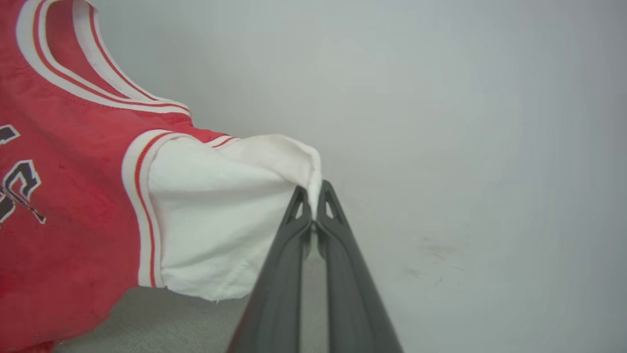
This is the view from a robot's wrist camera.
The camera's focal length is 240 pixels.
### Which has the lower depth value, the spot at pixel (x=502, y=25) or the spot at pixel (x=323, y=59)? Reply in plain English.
I'd say the spot at pixel (x=502, y=25).

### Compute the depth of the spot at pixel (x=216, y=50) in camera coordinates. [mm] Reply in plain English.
It's roughly 430 mm from the lens.

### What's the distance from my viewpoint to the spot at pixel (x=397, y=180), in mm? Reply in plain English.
Maybe 433 mm.

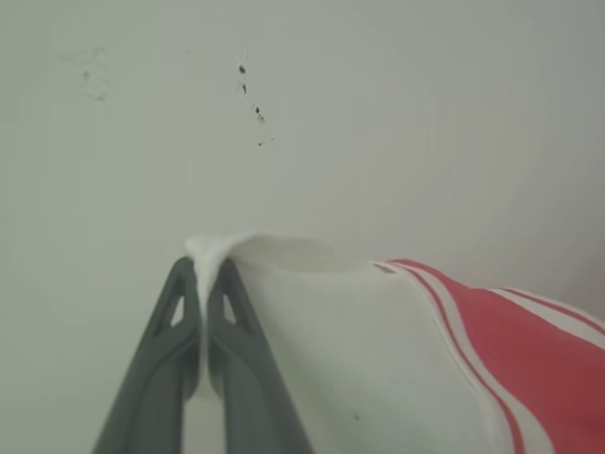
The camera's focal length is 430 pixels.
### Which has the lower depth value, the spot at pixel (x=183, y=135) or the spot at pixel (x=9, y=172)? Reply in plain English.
I'd say the spot at pixel (x=9, y=172).

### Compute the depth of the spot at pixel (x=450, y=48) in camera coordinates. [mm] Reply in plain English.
It's roughly 392 mm from the lens.

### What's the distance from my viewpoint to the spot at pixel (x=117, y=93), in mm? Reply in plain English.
Maybe 299 mm.

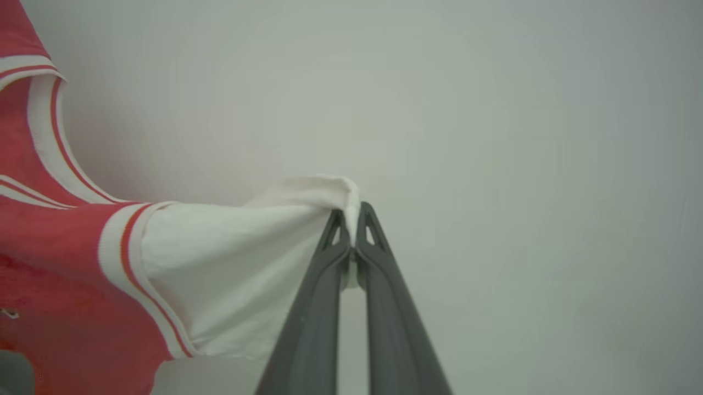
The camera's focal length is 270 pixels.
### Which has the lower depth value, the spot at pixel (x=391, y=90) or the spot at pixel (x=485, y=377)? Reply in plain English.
I'd say the spot at pixel (x=391, y=90).

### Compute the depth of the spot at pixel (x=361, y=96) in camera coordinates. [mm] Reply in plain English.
It's roughly 283 mm from the lens.

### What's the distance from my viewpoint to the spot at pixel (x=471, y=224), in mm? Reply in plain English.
Maybe 306 mm.

